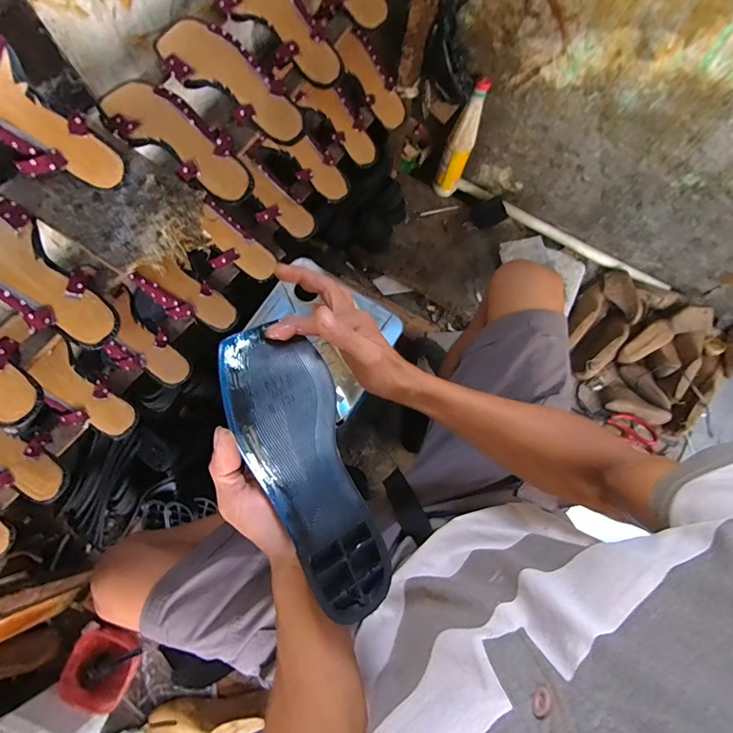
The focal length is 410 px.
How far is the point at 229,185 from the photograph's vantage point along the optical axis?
1.747ft

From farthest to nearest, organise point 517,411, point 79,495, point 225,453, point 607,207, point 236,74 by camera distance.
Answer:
point 607,207, point 79,495, point 236,74, point 517,411, point 225,453

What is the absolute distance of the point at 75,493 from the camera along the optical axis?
0.793 metres

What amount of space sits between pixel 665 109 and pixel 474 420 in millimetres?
729

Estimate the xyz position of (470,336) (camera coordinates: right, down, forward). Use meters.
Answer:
(0.164, -0.048, 0.643)

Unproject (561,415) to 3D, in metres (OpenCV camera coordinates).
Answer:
(0.188, 0.047, 0.393)

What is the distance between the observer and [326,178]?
755 mm

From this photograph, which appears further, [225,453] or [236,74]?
[236,74]

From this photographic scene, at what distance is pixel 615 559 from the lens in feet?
0.870

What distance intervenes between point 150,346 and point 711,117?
3.293 ft

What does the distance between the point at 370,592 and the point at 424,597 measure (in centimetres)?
9.4

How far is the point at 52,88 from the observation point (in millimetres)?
566

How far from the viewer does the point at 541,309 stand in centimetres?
55.9

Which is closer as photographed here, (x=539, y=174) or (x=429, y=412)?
(x=429, y=412)

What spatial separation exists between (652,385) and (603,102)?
609 millimetres

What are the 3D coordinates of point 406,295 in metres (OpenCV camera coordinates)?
(0.101, -0.182, 1.041)

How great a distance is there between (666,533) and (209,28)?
29.76 inches

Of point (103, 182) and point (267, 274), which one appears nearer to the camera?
point (103, 182)

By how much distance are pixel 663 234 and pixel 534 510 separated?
0.812 metres

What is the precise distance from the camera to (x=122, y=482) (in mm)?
792

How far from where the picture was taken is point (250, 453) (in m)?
0.312

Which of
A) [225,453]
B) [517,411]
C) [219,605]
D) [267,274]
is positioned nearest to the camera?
[225,453]

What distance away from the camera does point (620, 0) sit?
0.622m
